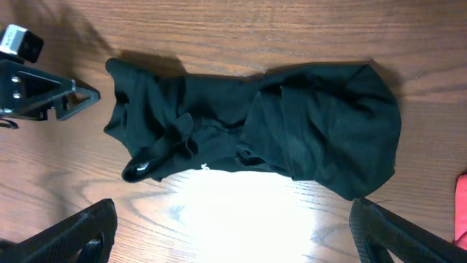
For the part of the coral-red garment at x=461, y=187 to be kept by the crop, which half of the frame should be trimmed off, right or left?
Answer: left
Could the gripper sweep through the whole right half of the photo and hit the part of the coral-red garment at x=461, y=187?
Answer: yes
